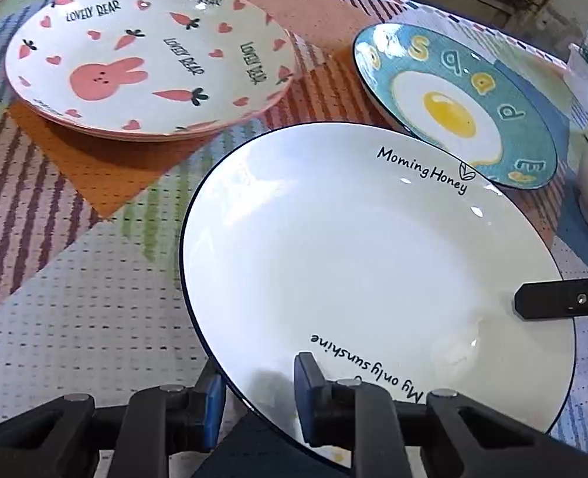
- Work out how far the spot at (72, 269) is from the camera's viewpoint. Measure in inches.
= 7.7
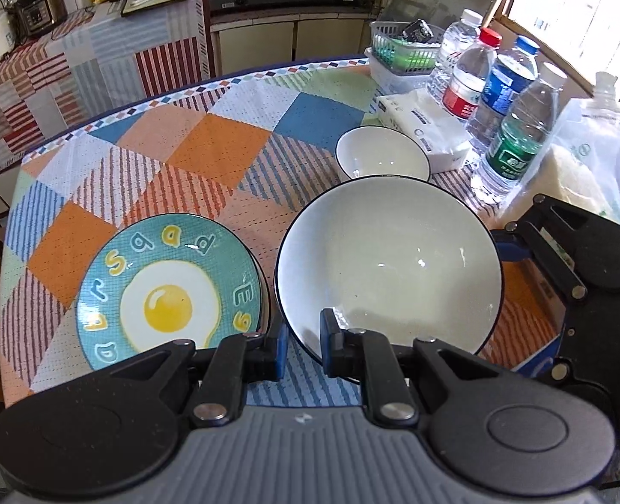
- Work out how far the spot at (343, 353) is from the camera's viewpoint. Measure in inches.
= 3.8
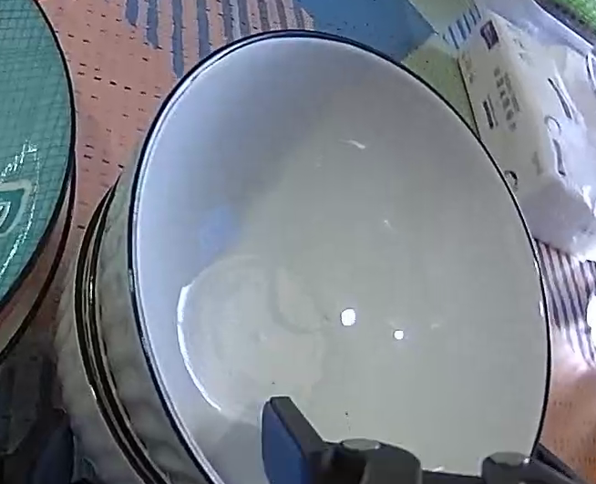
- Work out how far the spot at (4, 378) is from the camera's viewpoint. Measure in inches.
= 7.3
